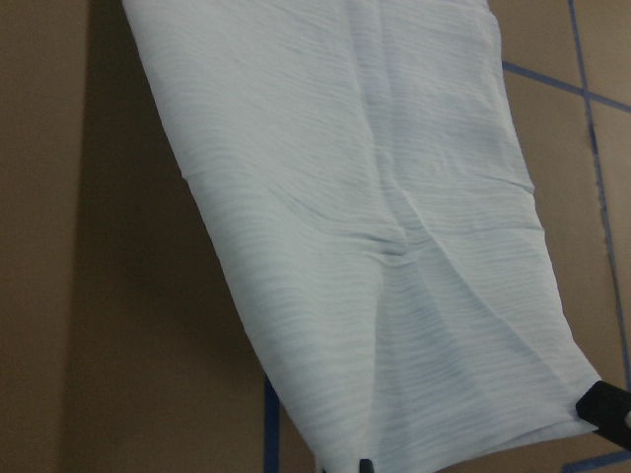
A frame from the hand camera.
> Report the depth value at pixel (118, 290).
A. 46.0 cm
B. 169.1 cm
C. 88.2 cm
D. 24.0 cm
D
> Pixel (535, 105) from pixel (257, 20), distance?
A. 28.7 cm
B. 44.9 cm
A
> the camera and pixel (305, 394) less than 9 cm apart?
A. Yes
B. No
B
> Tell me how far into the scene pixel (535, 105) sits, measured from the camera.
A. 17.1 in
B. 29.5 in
A
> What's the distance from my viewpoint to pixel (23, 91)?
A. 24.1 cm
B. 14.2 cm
A
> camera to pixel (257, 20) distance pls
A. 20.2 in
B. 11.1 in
B
